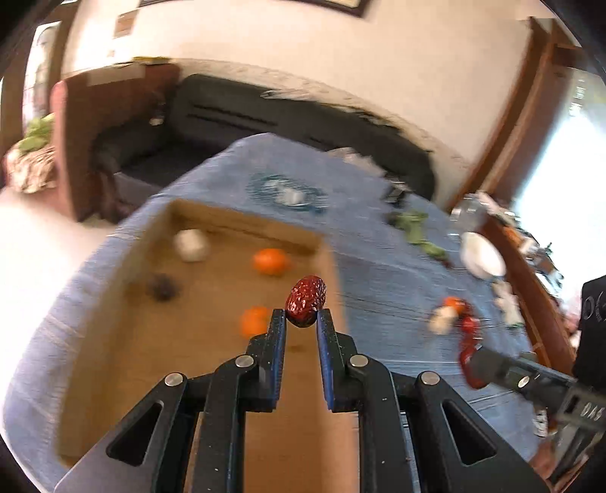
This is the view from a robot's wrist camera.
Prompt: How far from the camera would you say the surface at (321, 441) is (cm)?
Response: Somewhere near 14.9 cm.

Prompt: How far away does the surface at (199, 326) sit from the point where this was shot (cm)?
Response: 19.1 cm from the camera.

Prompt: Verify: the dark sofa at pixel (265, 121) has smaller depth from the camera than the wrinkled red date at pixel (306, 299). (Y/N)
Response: N.

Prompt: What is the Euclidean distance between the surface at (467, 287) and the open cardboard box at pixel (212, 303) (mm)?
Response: Somewhere around 496 mm.

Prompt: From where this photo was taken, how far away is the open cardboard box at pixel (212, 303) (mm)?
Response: The depth is 214 mm.

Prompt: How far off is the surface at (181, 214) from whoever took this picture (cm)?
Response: Approximately 26.3 cm.

